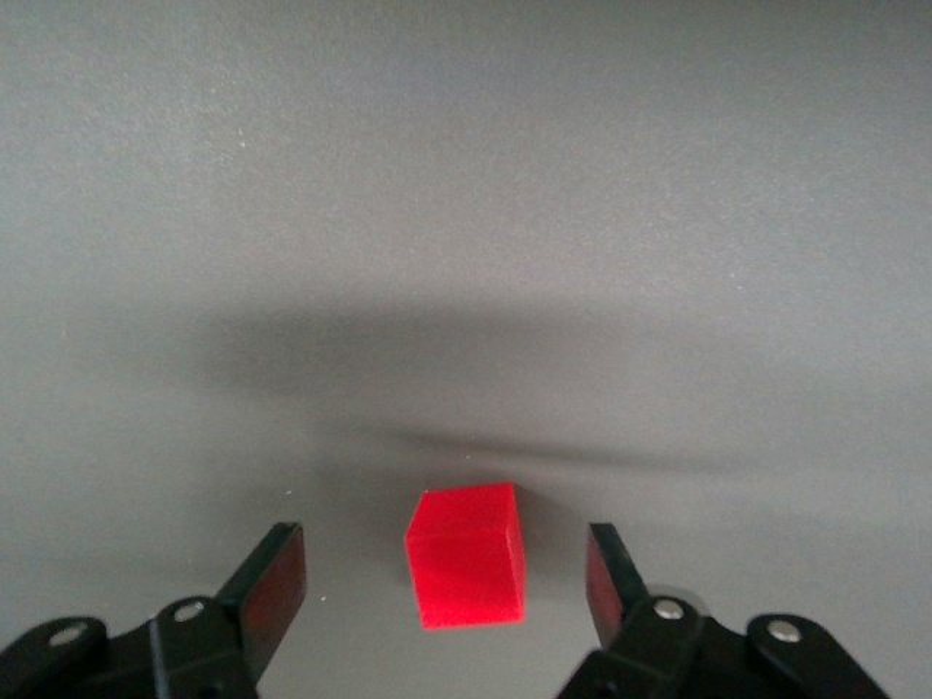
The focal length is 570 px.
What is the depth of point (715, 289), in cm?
19.2
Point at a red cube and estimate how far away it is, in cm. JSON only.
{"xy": [463, 546], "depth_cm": 17.3}
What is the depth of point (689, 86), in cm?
18.2
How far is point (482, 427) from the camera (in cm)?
20.7
